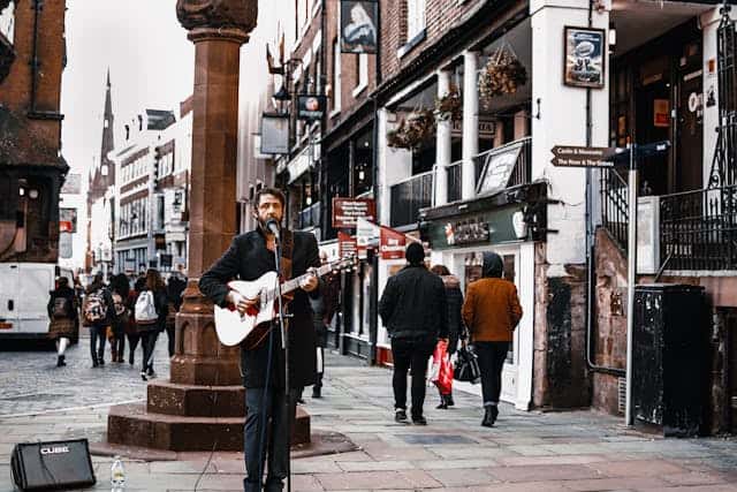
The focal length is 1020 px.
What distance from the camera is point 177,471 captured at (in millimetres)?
7531

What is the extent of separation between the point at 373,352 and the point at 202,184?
12.0 meters

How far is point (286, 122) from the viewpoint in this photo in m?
31.6

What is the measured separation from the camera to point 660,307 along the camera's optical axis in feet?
33.1

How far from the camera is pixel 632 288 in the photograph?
1080 centimetres

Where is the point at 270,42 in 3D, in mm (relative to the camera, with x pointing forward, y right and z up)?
(42375, -4088, 8463)

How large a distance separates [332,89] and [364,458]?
1902 cm

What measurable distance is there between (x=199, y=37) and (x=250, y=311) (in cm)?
406

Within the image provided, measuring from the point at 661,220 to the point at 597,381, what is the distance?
218cm

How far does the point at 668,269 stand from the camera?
11273mm

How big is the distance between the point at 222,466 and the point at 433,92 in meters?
12.4

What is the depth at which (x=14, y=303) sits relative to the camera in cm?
2319

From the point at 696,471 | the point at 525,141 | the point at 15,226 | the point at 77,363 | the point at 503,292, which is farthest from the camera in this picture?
the point at 15,226

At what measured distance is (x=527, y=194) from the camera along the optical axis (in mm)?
12734

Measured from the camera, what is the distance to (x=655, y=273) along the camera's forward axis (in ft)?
37.0

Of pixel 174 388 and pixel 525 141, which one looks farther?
pixel 525 141

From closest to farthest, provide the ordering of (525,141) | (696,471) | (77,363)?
(696,471), (525,141), (77,363)

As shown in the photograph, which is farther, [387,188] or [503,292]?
[387,188]

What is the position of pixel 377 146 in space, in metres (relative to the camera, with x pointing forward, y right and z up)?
(21.09, 0.18, 2.05)

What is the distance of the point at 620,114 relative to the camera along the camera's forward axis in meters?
16.3

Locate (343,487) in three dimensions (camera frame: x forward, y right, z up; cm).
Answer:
(716, -17, -170)

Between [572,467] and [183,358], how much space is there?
11.4 feet
